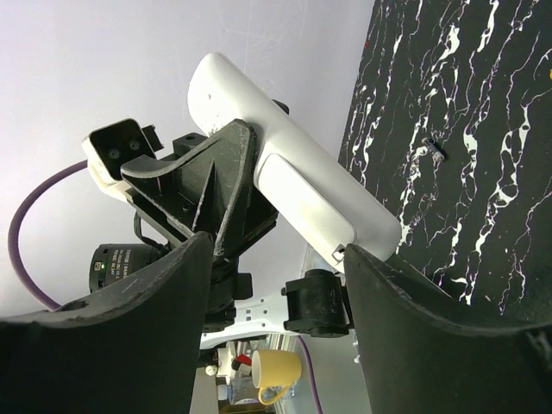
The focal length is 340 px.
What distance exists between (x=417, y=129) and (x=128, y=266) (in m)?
0.408

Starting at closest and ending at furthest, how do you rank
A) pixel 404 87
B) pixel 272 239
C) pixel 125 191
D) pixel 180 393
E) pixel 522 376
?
pixel 522 376, pixel 180 393, pixel 125 191, pixel 404 87, pixel 272 239

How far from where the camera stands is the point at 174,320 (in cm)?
10.0

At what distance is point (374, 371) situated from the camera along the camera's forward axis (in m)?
0.103

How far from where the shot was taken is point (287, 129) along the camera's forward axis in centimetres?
16.7

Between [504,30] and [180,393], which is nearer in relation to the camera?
[180,393]

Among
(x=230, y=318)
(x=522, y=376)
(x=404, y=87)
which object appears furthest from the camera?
(x=404, y=87)

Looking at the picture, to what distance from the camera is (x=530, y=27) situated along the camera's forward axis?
12.95 inches

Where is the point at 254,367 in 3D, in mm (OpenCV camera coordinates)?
(-59, 368, 786)

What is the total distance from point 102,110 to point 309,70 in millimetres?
392

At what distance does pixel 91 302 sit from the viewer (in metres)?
0.083

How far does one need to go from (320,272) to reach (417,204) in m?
0.163

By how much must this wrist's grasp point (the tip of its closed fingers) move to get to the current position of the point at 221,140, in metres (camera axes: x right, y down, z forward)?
(-0.028, -0.056, 0.025)

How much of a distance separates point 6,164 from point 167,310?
0.681 meters

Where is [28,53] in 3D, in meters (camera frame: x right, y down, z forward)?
(-0.408, -0.256, 0.542)

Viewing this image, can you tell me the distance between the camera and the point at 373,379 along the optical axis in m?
0.104

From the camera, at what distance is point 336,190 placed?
0.516ft

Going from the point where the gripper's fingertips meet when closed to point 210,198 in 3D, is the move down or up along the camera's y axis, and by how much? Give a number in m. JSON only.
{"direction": "up", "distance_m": 0.026}

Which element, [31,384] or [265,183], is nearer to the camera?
[31,384]

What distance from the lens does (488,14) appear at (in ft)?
1.231

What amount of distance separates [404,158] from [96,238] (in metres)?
0.597

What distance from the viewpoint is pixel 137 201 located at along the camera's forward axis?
239mm

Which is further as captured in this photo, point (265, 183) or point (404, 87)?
point (404, 87)

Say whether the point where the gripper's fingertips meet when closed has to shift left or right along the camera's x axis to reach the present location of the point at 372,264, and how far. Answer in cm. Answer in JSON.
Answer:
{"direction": "right", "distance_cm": 3.3}

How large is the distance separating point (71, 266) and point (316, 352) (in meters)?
0.540

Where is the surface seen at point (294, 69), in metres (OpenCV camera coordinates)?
(0.029, -0.274, 0.653)

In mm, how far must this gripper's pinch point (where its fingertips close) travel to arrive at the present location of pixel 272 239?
639
